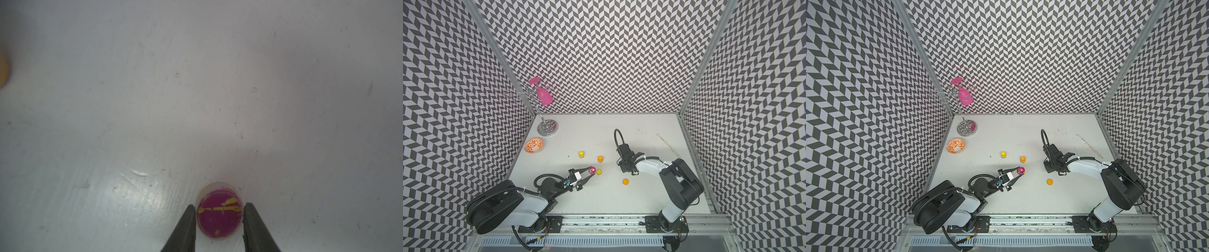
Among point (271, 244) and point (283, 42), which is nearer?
point (271, 244)

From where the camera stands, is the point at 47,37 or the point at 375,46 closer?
the point at 47,37

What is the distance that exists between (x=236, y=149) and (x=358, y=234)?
0.435 ft

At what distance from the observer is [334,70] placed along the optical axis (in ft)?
0.386

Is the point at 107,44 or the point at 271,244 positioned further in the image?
the point at 107,44

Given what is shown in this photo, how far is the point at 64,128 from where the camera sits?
0.092 meters

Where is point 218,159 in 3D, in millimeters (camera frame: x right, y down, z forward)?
(5, 19, 106)

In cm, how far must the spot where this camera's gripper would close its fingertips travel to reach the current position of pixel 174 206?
2.9

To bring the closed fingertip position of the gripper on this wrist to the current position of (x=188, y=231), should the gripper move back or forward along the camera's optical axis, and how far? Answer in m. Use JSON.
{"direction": "back", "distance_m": 0.025}

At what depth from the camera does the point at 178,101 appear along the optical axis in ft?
0.333

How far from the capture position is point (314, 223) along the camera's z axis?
0.117 m

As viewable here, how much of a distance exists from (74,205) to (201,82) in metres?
0.117

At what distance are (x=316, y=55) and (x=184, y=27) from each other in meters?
0.107

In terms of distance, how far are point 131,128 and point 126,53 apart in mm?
48

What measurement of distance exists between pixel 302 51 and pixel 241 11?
0.058m

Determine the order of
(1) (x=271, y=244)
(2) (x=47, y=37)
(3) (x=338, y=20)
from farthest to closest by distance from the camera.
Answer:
(3) (x=338, y=20) → (2) (x=47, y=37) → (1) (x=271, y=244)

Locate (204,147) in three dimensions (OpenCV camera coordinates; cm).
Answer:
(-0.5, 1.2, 10.4)

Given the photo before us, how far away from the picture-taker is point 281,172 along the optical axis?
113 millimetres

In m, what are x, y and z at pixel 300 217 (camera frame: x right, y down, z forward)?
(0.073, 0.066, 0.115)

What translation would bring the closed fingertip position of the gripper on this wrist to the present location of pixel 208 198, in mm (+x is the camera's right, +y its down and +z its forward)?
(-3, -13, -10)

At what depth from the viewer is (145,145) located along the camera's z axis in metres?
0.099

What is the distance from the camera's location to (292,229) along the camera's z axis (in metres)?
0.115

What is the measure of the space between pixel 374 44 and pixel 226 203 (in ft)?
0.581

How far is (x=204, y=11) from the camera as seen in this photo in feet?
0.338

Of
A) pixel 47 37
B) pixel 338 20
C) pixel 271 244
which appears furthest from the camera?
pixel 338 20

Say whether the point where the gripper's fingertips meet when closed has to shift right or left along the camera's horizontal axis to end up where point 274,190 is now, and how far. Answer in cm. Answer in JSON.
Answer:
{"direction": "right", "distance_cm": 4.9}

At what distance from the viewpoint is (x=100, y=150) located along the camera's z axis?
9.5 centimetres
